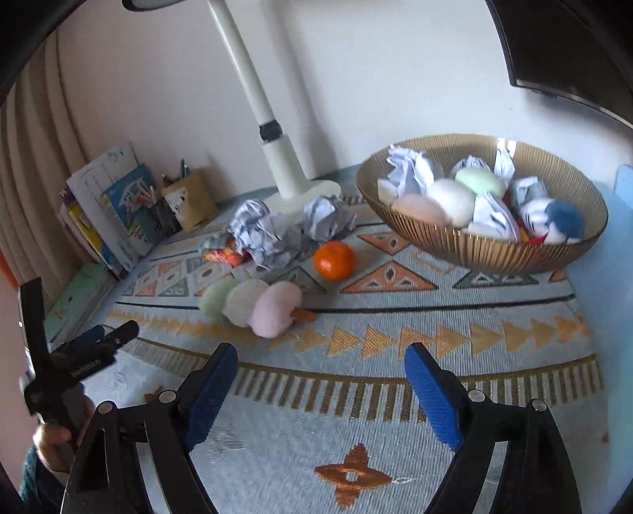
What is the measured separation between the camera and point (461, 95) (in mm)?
248

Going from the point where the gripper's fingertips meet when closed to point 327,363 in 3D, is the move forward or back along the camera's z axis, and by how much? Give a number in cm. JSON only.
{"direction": "forward", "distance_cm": 4.2}

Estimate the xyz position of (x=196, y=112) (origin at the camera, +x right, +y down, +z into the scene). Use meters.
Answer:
(-0.253, -0.346, 0.369)

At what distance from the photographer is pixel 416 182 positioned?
0.674 feet

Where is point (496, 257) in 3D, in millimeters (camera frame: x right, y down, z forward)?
(107, -14, 119)

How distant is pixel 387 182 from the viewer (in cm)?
22.1

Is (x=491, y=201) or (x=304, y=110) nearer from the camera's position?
(x=491, y=201)

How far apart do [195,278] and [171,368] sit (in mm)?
153

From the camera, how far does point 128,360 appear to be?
24.0cm

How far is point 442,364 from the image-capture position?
141 mm

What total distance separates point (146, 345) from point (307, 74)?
1.533 ft

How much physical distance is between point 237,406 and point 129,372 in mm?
190

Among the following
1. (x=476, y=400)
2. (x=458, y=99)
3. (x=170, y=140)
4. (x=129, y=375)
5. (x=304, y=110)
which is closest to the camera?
(x=476, y=400)

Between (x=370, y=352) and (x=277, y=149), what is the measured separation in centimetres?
31.5

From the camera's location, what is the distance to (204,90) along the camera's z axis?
1.085 feet

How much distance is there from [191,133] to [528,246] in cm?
58.3

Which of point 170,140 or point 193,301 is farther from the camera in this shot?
point 170,140

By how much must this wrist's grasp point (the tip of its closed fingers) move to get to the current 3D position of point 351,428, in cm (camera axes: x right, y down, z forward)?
(1.9, 5.6, 0.2)

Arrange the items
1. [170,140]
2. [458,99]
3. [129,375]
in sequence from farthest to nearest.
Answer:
[170,140] → [458,99] → [129,375]

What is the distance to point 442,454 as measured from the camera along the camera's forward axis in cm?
9.9

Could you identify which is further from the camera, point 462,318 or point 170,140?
point 170,140

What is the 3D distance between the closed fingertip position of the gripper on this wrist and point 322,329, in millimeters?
67

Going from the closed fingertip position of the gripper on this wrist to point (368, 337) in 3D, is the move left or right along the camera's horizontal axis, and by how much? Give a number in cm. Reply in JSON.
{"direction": "right", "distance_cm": 3.5}

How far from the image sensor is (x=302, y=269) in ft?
0.862

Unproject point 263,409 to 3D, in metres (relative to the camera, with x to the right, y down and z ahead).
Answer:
(-0.041, 0.094, 0.157)

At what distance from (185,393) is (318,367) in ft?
0.378

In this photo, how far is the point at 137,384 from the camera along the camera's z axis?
0.205 m
